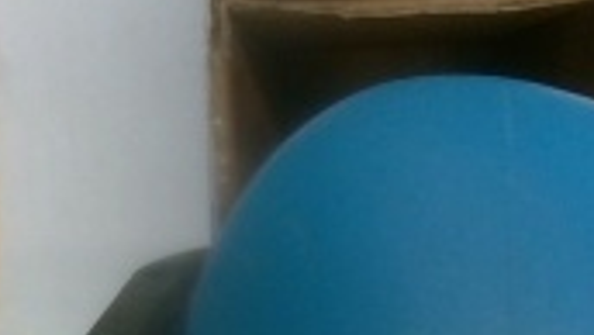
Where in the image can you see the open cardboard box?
(426,32)

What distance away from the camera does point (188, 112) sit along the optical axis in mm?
354

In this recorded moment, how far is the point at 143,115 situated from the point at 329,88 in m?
0.089

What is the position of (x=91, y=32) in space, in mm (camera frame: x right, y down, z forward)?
(-92, -60, 356)

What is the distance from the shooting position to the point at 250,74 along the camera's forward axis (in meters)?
0.216

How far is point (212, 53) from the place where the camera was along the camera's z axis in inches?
7.01

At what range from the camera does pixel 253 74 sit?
222 millimetres

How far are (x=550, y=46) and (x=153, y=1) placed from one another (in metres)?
0.189

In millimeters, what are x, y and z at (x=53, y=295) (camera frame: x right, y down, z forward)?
(-117, 62, 365)

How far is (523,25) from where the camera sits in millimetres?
231

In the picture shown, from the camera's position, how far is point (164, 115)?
355 millimetres

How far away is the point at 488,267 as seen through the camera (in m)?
0.069

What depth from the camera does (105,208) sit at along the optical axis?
0.359 meters
